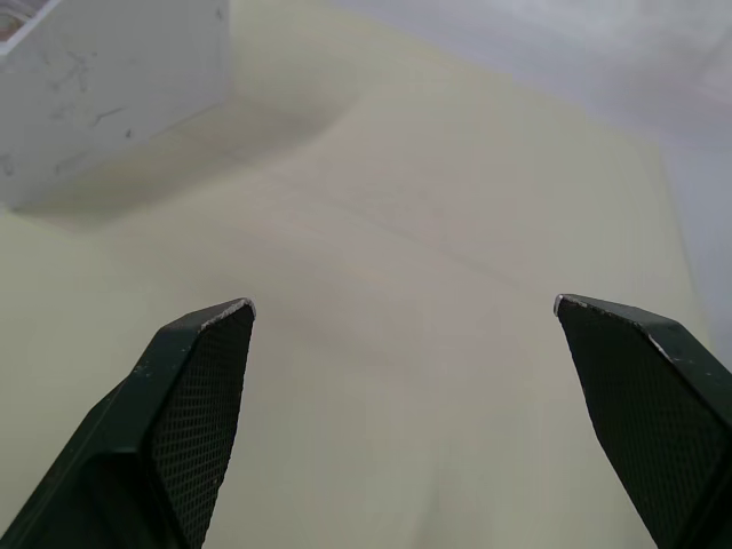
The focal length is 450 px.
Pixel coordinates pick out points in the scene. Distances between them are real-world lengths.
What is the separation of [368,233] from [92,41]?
188 millimetres

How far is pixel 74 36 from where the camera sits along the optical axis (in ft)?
0.724

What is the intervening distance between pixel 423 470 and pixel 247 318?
0.131 meters

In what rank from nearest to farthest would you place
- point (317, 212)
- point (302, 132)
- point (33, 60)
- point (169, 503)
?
point (169, 503)
point (33, 60)
point (317, 212)
point (302, 132)

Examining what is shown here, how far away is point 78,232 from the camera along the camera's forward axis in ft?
0.787

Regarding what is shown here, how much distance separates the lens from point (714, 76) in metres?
0.593

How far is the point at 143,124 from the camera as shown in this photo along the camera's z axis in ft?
0.976

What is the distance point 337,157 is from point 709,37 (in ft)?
1.806

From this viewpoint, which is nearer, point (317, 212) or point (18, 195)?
point (18, 195)

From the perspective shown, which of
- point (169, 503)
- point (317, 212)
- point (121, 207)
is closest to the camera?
point (169, 503)

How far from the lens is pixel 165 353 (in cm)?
6.7

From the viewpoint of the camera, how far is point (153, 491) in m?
0.058

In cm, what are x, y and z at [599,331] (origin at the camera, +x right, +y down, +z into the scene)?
(4.4, 1.2, 8.4)

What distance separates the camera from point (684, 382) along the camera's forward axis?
62 mm

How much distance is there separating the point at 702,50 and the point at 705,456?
72.5 cm

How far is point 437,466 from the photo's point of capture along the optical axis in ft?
0.634

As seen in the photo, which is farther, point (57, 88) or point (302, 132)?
point (302, 132)

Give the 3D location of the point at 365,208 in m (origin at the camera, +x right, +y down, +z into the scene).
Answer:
(-0.001, -0.043, 0.324)

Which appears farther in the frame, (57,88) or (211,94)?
(211,94)

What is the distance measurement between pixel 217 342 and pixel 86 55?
231 millimetres

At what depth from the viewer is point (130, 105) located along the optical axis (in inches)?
10.97

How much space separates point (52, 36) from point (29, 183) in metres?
0.078

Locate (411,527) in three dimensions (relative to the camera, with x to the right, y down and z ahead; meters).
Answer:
(0.017, 0.102, 0.175)
